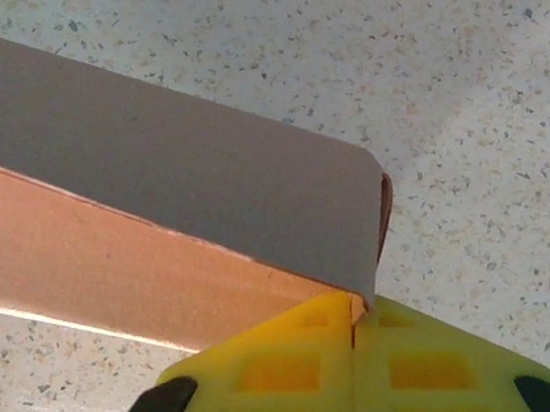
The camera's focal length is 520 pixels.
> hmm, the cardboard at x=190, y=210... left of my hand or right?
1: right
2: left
2
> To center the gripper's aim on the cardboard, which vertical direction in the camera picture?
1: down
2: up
2
